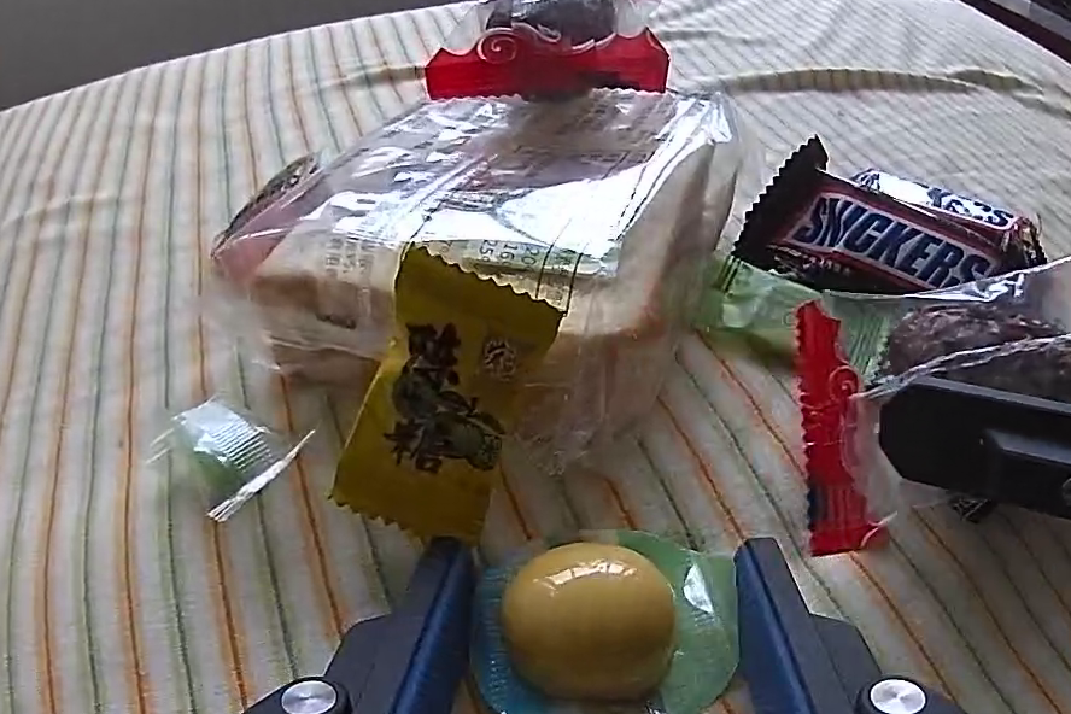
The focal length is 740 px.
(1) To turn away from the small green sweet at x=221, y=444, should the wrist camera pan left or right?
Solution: right
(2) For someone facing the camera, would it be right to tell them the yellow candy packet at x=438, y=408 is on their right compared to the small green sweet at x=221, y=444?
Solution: no
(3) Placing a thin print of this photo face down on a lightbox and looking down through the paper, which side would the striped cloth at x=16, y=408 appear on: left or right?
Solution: right
